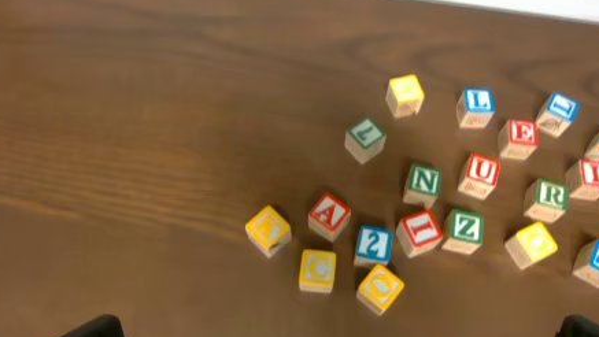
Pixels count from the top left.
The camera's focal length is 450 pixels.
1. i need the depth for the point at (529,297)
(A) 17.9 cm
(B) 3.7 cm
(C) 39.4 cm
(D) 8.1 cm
C
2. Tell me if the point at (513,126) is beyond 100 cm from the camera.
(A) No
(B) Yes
A
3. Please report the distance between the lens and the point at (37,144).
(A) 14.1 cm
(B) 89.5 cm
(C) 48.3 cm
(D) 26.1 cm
C
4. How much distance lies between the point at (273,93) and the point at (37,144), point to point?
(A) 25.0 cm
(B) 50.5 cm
A
